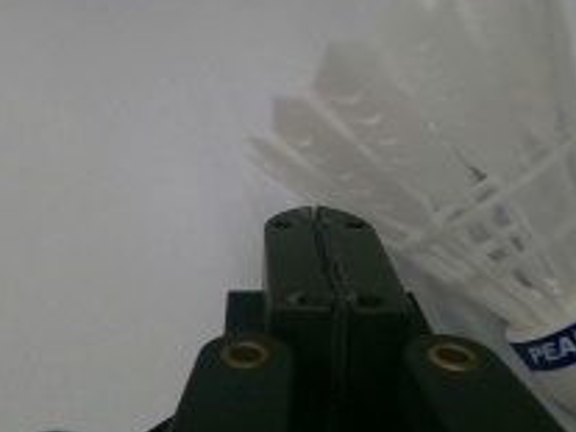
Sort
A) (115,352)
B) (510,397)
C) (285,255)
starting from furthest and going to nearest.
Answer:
(115,352) → (285,255) → (510,397)

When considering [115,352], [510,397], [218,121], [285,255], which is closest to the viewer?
[510,397]

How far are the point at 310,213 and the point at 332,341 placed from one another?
3.2cm

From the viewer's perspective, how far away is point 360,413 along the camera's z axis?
0.077 meters

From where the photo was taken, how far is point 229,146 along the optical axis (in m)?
0.143

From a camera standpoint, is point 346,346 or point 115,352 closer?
point 346,346

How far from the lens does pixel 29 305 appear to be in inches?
5.03

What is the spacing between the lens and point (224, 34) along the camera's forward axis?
15.7 cm

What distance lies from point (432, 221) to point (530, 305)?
0.81 inches

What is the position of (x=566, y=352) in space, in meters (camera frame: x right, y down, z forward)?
(0.042, 0.021, 0.094)

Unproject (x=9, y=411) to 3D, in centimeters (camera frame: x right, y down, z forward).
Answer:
(-5.7, 4.0, 11.9)

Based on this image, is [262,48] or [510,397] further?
[262,48]

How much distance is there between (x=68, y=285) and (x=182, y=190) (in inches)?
1.30

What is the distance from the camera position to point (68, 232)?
0.135m

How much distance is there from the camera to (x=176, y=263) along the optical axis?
13.1 centimetres

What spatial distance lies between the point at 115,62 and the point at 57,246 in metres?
0.052

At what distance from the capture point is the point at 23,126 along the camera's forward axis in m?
0.147

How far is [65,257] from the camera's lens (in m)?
0.132

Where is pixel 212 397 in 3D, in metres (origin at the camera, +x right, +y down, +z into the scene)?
(-0.008, 0.019, 0.062)

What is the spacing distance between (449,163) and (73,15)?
11.2 cm

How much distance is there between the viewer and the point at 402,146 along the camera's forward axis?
111mm

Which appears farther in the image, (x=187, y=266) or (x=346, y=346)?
(x=187, y=266)

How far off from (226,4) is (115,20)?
0.100ft
